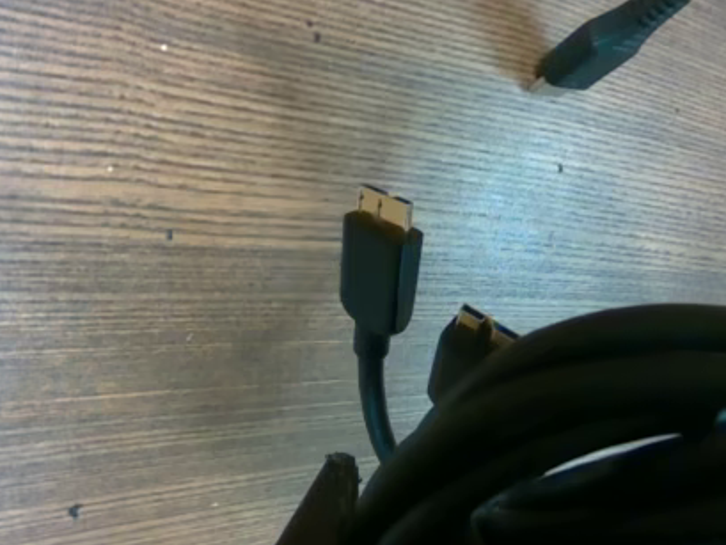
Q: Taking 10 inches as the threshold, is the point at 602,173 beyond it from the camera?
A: No
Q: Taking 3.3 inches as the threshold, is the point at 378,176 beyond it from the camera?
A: Yes
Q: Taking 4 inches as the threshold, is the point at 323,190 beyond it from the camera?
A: Yes
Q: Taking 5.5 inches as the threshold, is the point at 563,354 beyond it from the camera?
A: No
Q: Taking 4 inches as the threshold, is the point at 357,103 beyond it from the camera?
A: Yes
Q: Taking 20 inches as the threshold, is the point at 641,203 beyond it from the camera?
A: No
